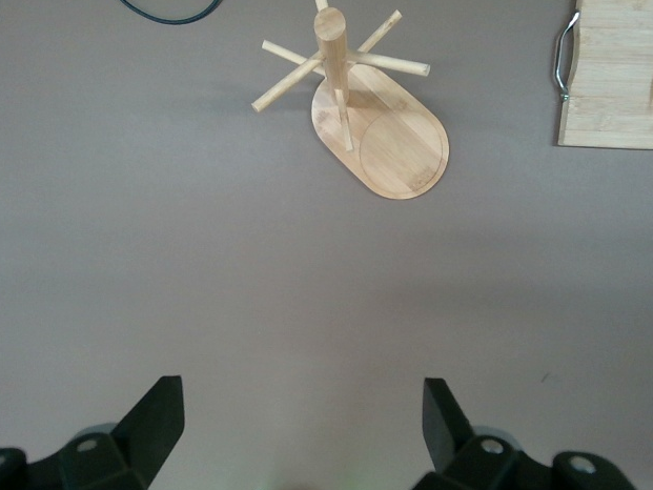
(1) Camera distance of the spot at (x=454, y=385)?
A. 91cm B. 65cm
Solution: B
(2) Can you see whether the spot at (x=179, y=392) or the spot at (x=128, y=63) is farther from the camera?
A. the spot at (x=128, y=63) B. the spot at (x=179, y=392)
Solution: A
(3) what depth is the spot at (x=284, y=397) at
A. 14cm B. 66cm C. 143cm D. 31cm
Solution: B
(4) The spot at (x=179, y=392) to the spot at (x=522, y=308), how far?
A. 28cm B. 14cm C. 59cm D. 7cm
Solution: C
(5) Not the pixel distance, the real one: how far is the spot at (x=128, y=63) from the spot at (x=6, y=287)?
A. 21cm B. 41cm
Solution: B
(6) Can you tell how far the spot at (x=522, y=308) is from the camera?
A. 109cm B. 62cm
Solution: B
(7) What's the depth of the spot at (x=6, y=287) in this frame?
A. 66cm B. 125cm
Solution: A
